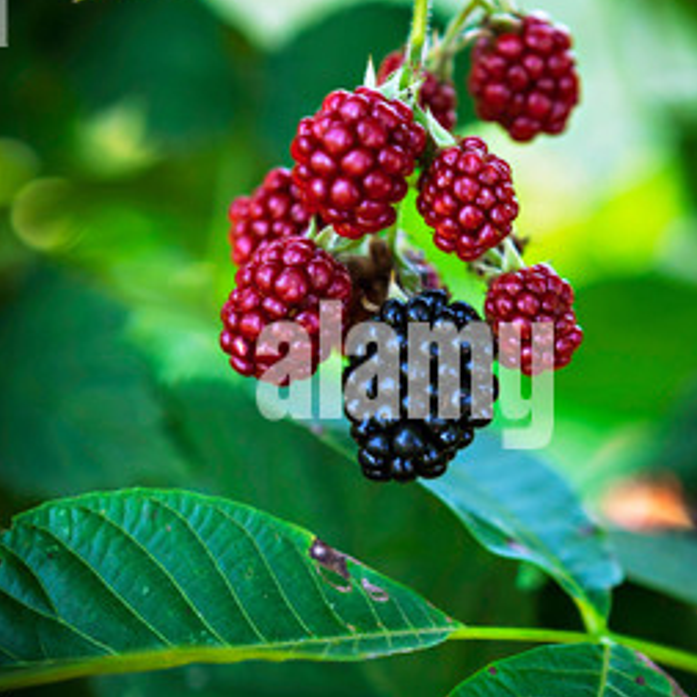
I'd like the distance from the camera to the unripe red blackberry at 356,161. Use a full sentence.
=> The image puts the unripe red blackberry at 356,161 at a depth of 18 centimeters.
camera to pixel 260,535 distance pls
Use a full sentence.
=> Seen from the camera, pixel 260,535 lies at a depth of 19 centimeters.
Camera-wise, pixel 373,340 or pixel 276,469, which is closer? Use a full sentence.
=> Checking pixel 373,340 against pixel 276,469, the one with less depth is pixel 373,340.
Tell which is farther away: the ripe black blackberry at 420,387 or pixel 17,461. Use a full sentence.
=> Between pixel 17,461 and the ripe black blackberry at 420,387, the one that lies farther from the camera is pixel 17,461.
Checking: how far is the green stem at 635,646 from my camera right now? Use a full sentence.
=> In camera coordinates, the green stem at 635,646 has a depth of 22 centimeters.
